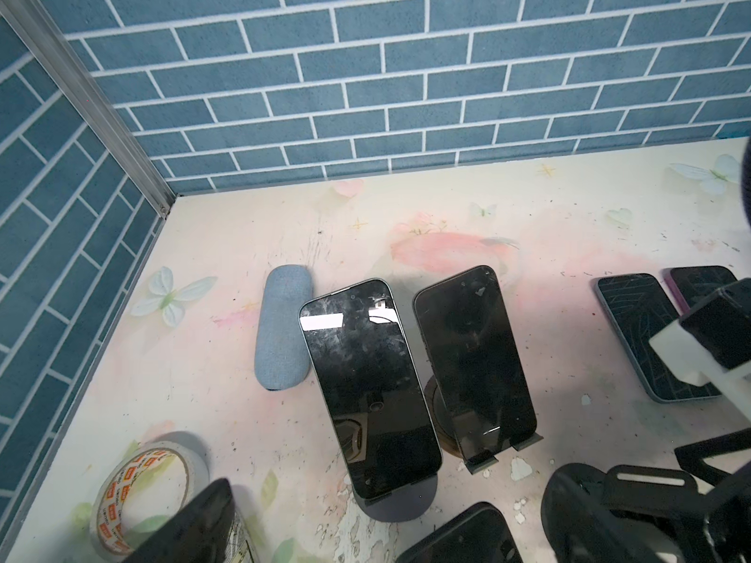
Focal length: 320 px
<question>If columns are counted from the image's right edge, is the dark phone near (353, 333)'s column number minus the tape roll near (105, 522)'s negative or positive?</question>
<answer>negative</answer>
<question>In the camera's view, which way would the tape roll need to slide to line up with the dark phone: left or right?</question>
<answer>right</answer>
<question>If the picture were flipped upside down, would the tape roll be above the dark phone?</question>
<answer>yes</answer>
